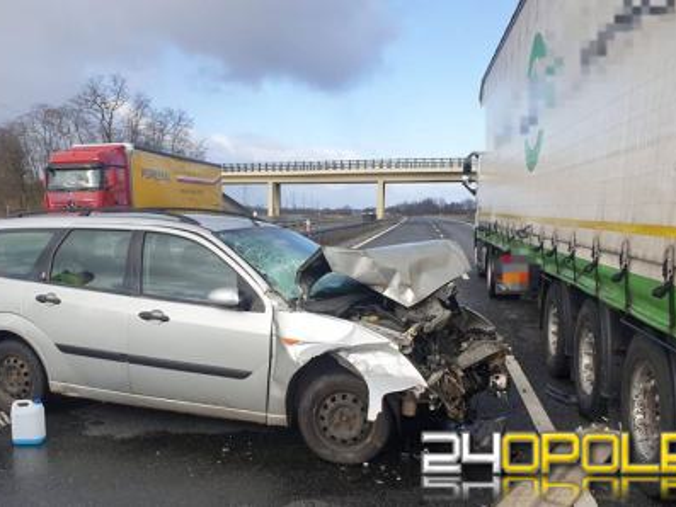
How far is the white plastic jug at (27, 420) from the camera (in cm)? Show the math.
Opposite edges: (27, 399), (27, 445)
True size ≈ 34.2 cm
Size in pixels = 445 − 399 = 46 px
Focal length ≈ 650 px
Distance = focal length × true size ÷ size in pixels = 650 × 34.2 ÷ 46 = 483.3 cm
